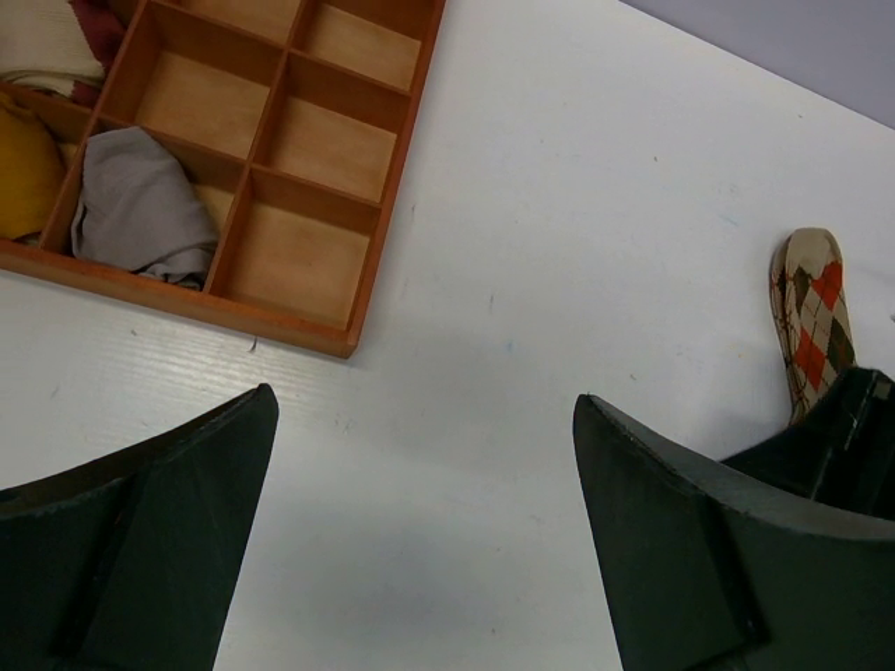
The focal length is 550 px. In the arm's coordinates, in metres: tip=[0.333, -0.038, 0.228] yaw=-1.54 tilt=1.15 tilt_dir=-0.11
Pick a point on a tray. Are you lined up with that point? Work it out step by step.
Tray: pixel (381, 231)
Spot straight below the gripper: (334, 444)
Error right in the picture ≈ 0.015 m
Error up in the picture ≈ 0.128 m
Picture right, in the arm's axes = (cos(yaw), sin(yaw)) = (cos(-1.54), sin(-1.54)) = (0.031, -1.000)
Picture up, in the arm's axes = (-sin(yaw), cos(yaw)) = (1.000, 0.031)
Move = error right * picture right + error up * picture up = 0.015 * (0.031, -1.000) + 0.128 * (1.000, 0.031) = (0.128, -0.011) m
New position = tip + move = (0.333, -0.038) + (0.128, -0.011) = (0.461, -0.049) m
Length of the move = sqrt(0.128^2 + (-0.011)^2) = 0.128 m
Lined up (within 0.02 m)? 0.128 >= 0.02, so no
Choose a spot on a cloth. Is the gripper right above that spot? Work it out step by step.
Cloth: pixel (133, 210)
Spot straight below the gripper: (334, 444)
Error right in the picture ≈ -0.122 m
Error up in the picture ≈ 0.120 m
Picture right, in the arm's axes = (cos(yaw), sin(yaw)) = (cos(-1.54), sin(-1.54)) = (0.031, -1.000)
Picture up, in the arm's axes = (-sin(yaw), cos(yaw)) = (1.000, 0.031)
Move = error right * picture right + error up * picture up = -0.122 * (0.031, -1.000) + 0.120 * (1.000, 0.031) = (0.116, 0.126) m
New position = tip + move = (0.333, -0.038) + (0.116, 0.126) = (0.449, 0.088) m
Length of the move = sqrt(0.116^2 + 0.126^2) = 0.171 m
Lined up (within 0.02 m)? 0.171 >= 0.02, so no
